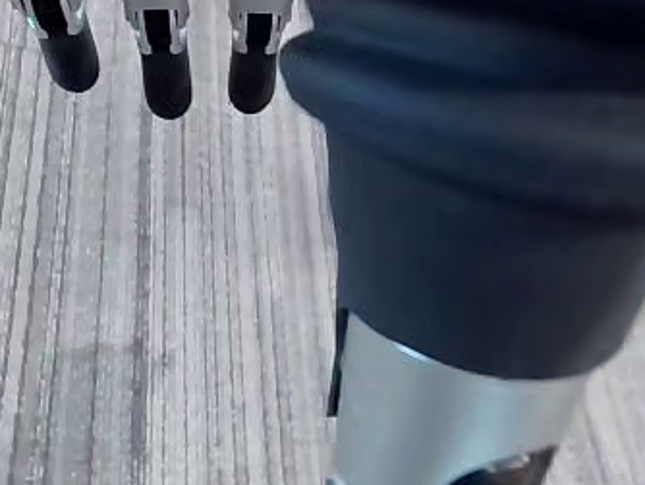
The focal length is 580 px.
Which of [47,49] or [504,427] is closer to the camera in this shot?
[504,427]

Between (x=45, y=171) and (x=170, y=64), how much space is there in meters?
0.287

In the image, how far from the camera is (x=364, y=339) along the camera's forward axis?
70mm

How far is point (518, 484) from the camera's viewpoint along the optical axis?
0.079 meters

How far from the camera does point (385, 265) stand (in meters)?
0.063

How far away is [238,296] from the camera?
1.396 feet

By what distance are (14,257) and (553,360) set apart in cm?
38.8

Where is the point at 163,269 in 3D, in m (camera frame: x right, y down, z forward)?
(-0.115, 0.019, 0.411)

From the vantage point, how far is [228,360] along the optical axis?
408mm

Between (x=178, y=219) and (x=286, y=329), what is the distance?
114mm

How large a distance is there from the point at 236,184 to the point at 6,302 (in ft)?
0.598

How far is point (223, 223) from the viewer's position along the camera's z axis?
17.31 inches

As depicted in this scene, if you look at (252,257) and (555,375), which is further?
(252,257)

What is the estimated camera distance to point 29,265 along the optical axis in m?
0.379

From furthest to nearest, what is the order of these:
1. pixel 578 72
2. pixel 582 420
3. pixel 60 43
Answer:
pixel 582 420 > pixel 60 43 > pixel 578 72

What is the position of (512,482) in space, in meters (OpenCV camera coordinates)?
(0.023, 0.029, 0.078)

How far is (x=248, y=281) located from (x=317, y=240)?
0.223ft

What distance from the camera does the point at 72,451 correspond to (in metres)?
0.356

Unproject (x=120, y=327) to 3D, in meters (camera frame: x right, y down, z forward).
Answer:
(-0.137, 0.057, 0.388)

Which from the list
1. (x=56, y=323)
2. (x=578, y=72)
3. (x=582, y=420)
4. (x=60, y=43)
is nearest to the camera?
(x=578, y=72)

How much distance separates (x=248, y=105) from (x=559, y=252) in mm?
143

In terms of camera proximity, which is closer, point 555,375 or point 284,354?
point 555,375

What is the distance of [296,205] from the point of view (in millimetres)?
468
